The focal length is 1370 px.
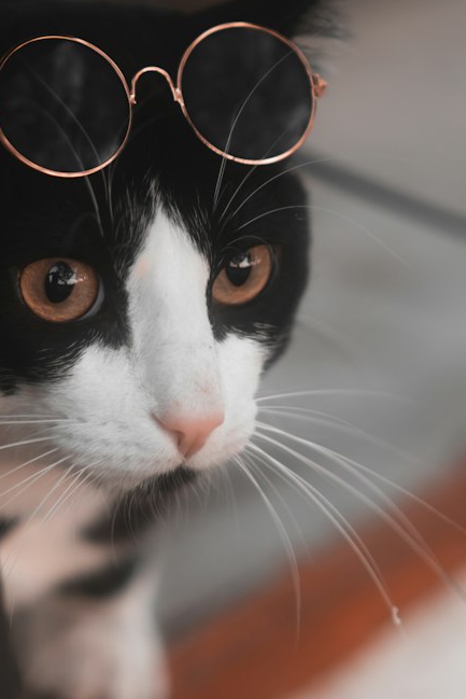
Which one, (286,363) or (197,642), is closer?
(286,363)

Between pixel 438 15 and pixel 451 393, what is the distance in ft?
4.17

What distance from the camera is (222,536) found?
3.20 ft

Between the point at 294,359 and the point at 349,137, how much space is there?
96 cm

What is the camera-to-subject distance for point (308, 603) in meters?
0.92

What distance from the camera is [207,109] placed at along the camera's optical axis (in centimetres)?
40

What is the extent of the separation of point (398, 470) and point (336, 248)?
30cm

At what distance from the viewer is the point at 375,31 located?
7.15ft

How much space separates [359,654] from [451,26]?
149cm

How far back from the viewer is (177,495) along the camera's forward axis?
52cm

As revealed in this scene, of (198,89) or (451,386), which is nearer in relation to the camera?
(198,89)

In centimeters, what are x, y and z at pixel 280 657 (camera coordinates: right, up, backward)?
(3, -20, -91)

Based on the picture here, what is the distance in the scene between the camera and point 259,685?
0.90 metres

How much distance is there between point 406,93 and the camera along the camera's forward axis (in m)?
1.93

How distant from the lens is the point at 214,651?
89 centimetres

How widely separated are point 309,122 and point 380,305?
0.91 metres

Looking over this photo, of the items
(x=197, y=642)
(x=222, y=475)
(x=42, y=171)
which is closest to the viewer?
(x=42, y=171)

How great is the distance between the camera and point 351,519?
94cm

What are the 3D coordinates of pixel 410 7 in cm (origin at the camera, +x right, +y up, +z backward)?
(30, 58, -233)

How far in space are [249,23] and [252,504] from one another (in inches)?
26.1

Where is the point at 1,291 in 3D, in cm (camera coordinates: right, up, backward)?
(-7, 2, -42)

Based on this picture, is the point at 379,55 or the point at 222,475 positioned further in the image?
the point at 379,55

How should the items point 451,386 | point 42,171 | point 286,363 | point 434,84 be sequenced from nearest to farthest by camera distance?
1. point 42,171
2. point 286,363
3. point 451,386
4. point 434,84
